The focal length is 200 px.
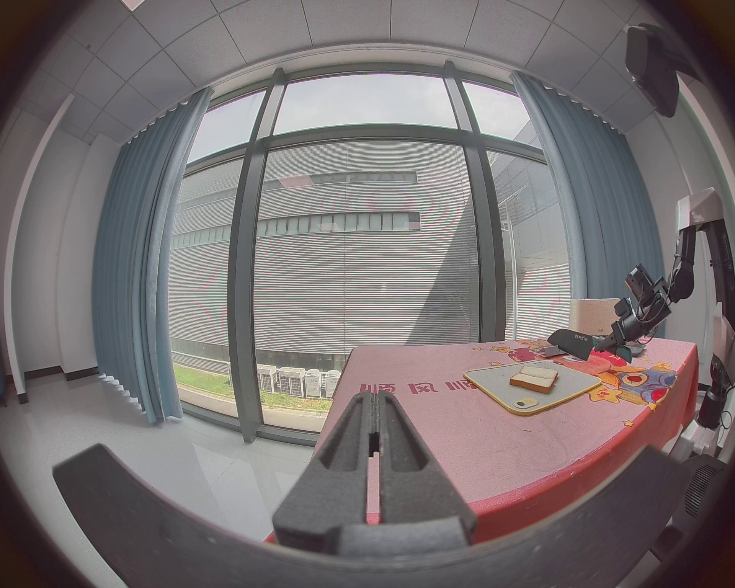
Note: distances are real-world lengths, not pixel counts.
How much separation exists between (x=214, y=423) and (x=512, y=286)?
2.16 m

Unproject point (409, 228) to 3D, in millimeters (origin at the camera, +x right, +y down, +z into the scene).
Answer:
(249, -377, 1117)

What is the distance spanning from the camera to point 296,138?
1.11 m

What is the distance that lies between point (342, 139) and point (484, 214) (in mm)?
1027

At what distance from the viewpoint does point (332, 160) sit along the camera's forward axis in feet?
3.75

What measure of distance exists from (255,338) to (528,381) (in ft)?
4.34

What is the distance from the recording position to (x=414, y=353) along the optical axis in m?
0.58

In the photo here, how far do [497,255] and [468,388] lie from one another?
0.87m

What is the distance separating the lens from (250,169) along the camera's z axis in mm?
1022

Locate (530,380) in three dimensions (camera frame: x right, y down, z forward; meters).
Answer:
(0.302, 0.161, 0.285)

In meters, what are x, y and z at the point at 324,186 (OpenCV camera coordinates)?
(-0.265, -0.667, 1.141)

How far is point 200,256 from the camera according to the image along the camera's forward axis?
1.14 metres

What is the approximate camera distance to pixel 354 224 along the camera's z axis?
1.13m

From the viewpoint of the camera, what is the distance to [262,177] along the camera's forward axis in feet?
3.78

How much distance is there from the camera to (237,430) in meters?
1.01

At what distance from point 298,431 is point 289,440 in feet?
0.27

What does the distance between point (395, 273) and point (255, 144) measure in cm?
125.7

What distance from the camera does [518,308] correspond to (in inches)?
41.40
